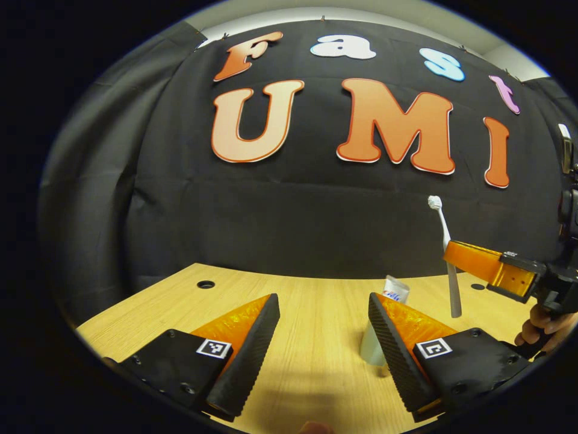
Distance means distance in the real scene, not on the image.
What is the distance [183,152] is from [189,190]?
0.18 m

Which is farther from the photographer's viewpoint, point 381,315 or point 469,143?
point 469,143

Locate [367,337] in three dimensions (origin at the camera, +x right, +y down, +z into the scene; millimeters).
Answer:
(112, 214, 227)

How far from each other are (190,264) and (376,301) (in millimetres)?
757

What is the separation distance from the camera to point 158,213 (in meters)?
0.63

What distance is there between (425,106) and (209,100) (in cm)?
79.2

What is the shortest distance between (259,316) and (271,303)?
22mm

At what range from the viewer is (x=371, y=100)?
1.479ft

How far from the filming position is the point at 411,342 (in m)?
0.06

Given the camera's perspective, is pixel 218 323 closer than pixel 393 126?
Yes

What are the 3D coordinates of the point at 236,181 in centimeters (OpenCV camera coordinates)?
(-17.4, -12.8, 60.1)

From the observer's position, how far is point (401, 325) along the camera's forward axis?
0.08m

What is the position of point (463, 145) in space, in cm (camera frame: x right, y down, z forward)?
(55.7, -28.2, 39.6)

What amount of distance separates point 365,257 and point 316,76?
70.0 cm

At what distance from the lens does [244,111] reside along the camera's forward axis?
0.56 meters

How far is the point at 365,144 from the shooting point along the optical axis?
1.587 feet

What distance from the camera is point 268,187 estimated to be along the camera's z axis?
1.896 feet

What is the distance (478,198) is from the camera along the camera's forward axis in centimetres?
41.2

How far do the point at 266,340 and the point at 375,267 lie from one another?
0.53m

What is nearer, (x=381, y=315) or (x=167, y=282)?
(x=381, y=315)

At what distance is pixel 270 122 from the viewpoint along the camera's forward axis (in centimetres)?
54.1
